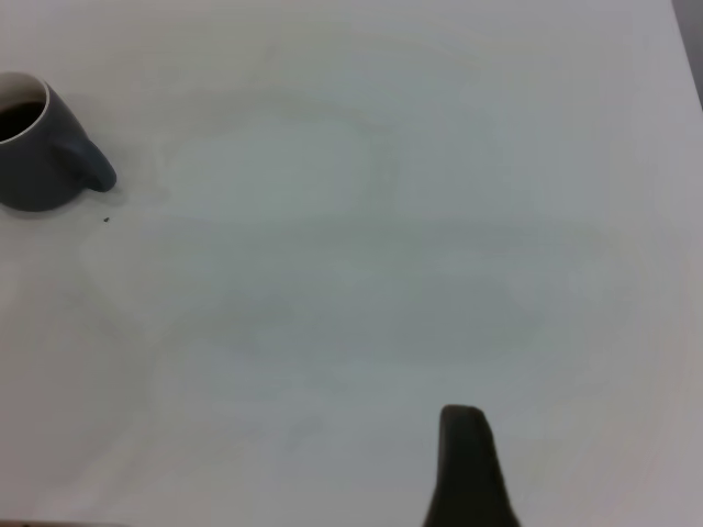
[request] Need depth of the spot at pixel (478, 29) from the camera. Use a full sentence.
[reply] The depth of the spot at pixel (478, 29) is 66.9 centimeters.
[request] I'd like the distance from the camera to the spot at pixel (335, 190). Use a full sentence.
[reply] The depth of the spot at pixel (335, 190) is 57.6 centimeters.
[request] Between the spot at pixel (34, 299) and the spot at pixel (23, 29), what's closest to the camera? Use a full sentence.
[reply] When the spot at pixel (34, 299) and the spot at pixel (23, 29) are compared by distance to the camera, the closer is the spot at pixel (34, 299).
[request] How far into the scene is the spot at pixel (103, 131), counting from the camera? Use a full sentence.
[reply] The spot at pixel (103, 131) appears at a camera distance of 61.0 centimeters.
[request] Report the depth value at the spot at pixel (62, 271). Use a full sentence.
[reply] The spot at pixel (62, 271) has a depth from the camera of 54.0 centimeters.
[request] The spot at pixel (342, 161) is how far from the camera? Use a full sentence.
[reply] The camera sees the spot at pixel (342, 161) at a depth of 59.1 centimeters.
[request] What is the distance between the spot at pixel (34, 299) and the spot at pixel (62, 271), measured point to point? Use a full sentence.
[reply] The 3D distance between the spot at pixel (34, 299) and the spot at pixel (62, 271) comes to 2.9 centimeters.
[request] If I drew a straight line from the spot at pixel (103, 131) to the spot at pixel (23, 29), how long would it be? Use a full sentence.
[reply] Going straight from the spot at pixel (103, 131) to the spot at pixel (23, 29) covers 17.0 centimeters.
